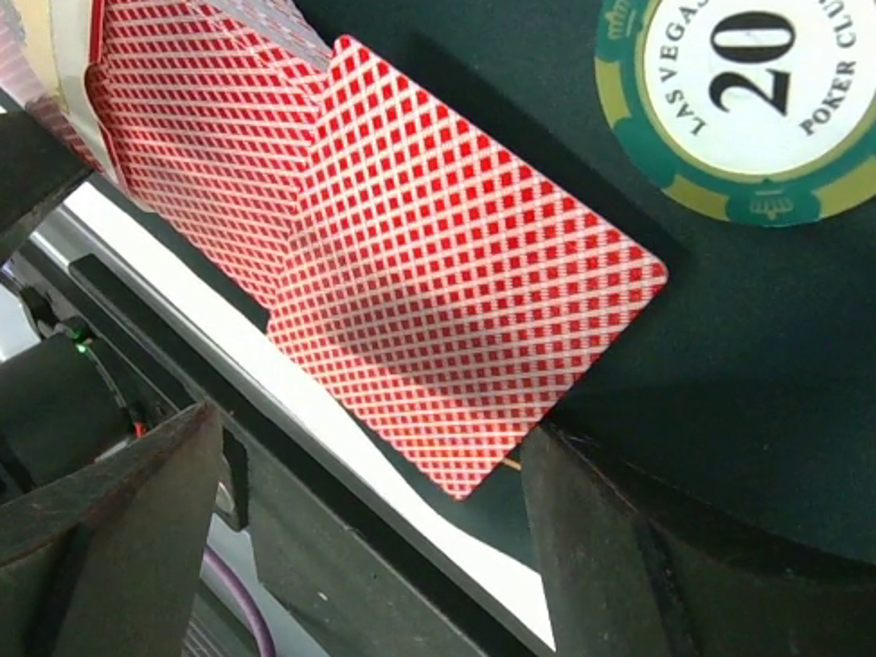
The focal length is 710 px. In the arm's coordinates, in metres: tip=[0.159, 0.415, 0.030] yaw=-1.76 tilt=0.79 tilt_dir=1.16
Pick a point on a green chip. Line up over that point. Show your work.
Green chip: pixel (779, 63)
Where the gripper would land: (406, 395)
Gap right in the picture ≈ 0.048 m
Gap up in the picture ≈ 0.084 m
Picture right, in the arm's axes = (cos(yaw), sin(yaw)) = (cos(-1.76), sin(-1.76)) = (-0.188, -0.982)
Picture up, in the arm's axes = (-sin(yaw), cos(yaw)) = (0.982, -0.188)
Move = gap right · picture right + gap up · picture up = 0.048 · (-0.188, -0.982) + 0.084 · (0.982, -0.188) = (0.073, -0.063) m
Target = tip + move = (0.159, 0.415) + (0.073, -0.063) = (0.232, 0.352) m
Length of the move = √(0.073² + (-0.063)²) = 0.096 m
Lined up to begin with (within 0.02 m)? 0.096 ≥ 0.02, so no
